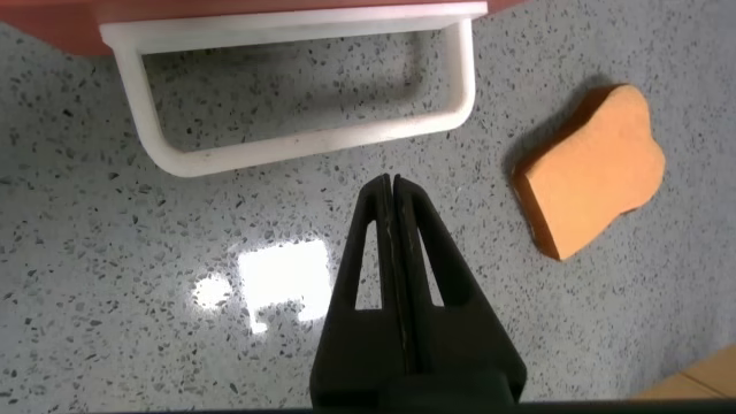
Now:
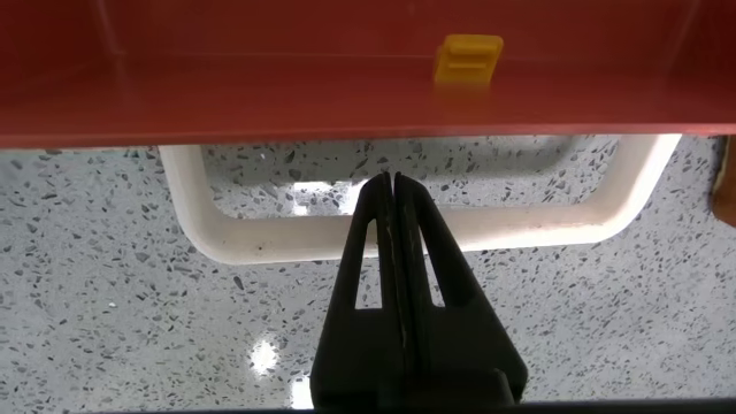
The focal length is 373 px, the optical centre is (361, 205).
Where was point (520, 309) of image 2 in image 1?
hidden
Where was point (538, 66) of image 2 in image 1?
hidden
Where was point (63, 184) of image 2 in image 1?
[102, 344]
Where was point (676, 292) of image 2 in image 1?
[548, 311]
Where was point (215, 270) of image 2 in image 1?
[215, 383]
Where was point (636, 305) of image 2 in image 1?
[526, 328]
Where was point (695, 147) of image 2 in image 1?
[508, 216]
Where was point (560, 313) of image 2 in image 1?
hidden
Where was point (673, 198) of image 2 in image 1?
[511, 249]
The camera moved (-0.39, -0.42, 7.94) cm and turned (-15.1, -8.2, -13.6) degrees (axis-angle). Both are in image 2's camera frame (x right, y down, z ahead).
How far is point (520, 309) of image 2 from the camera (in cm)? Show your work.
Match in image 1: hidden, so can't triangulate
Depth ~ 19.6 cm
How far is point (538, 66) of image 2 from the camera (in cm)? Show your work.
Match in image 1: hidden, so can't triangulate
Depth ~ 12.1 cm
